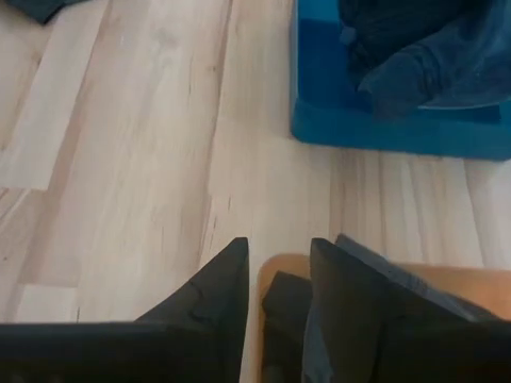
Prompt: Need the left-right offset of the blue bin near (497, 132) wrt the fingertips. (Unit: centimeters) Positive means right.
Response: 20.2

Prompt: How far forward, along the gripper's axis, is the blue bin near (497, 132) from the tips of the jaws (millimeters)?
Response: 198

